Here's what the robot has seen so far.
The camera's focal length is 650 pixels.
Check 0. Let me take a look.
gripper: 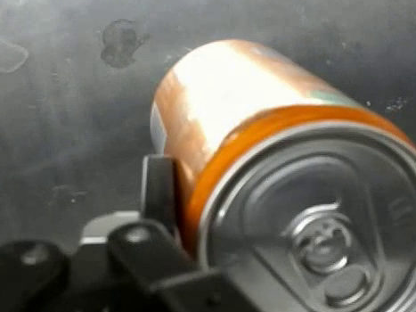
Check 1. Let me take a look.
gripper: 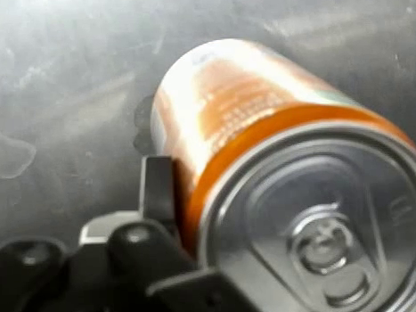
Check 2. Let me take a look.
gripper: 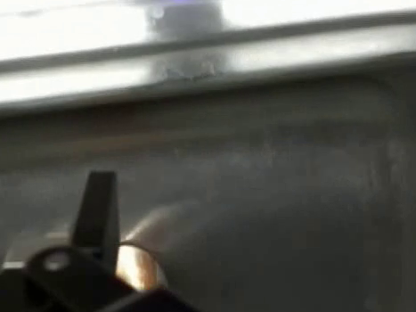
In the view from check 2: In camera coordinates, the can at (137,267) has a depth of sixteen inches.
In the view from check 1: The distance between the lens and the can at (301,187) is six inches.
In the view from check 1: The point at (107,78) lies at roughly nine inches from the camera.
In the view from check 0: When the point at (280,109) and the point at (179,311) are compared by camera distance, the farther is the point at (280,109).
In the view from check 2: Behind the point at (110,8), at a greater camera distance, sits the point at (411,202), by five inches.
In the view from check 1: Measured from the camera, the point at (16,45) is nine inches away.
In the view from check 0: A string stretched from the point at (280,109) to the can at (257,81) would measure one inch.
